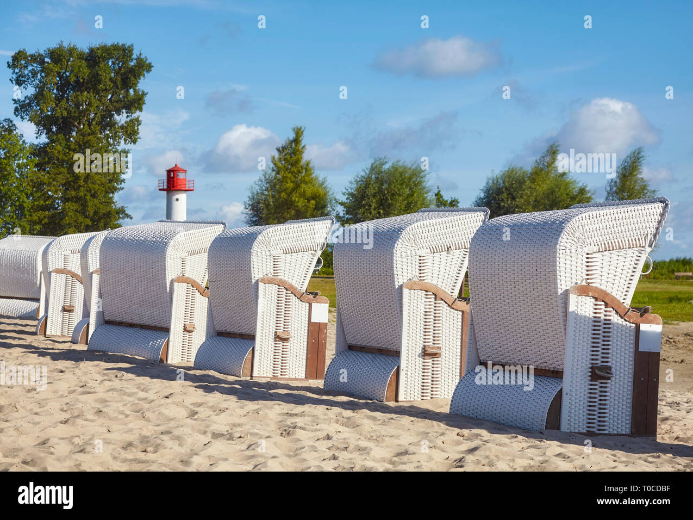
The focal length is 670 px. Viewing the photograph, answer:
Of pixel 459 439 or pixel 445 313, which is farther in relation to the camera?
pixel 445 313

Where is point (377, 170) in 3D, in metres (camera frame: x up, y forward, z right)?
(6.03, 45.35, 2.09)

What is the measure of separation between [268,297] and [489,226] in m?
3.11

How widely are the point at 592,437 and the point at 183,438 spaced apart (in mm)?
3297

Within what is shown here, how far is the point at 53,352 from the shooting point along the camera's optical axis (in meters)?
9.80

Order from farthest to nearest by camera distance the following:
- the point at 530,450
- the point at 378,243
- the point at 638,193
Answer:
the point at 638,193
the point at 378,243
the point at 530,450

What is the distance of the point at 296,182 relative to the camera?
43676 mm

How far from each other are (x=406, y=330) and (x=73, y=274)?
25.8ft

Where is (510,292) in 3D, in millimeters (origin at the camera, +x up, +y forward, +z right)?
(-284, 5822, 1414)

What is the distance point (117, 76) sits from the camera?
38515 millimetres

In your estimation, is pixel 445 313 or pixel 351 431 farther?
pixel 445 313

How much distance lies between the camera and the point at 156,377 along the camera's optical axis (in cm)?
767

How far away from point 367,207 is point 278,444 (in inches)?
1569

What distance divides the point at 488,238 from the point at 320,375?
3.45 meters

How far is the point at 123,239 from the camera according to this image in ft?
32.5

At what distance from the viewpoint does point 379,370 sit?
7001 millimetres

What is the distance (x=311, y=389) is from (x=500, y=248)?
2908 millimetres

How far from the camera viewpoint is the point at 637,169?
4041cm

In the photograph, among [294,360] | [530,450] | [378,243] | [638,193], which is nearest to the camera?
[530,450]

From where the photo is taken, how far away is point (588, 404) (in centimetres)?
563

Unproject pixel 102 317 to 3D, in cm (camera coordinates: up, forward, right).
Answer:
(-91, 1053, -381)

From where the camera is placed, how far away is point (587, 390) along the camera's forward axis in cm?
562
